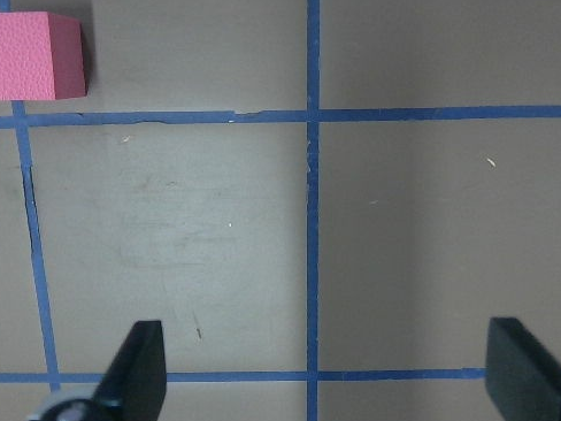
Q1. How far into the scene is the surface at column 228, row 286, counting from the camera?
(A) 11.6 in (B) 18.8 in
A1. B

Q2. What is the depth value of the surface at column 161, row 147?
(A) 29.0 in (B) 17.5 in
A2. B

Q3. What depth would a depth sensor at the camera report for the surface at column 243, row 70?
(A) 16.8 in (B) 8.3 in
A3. A

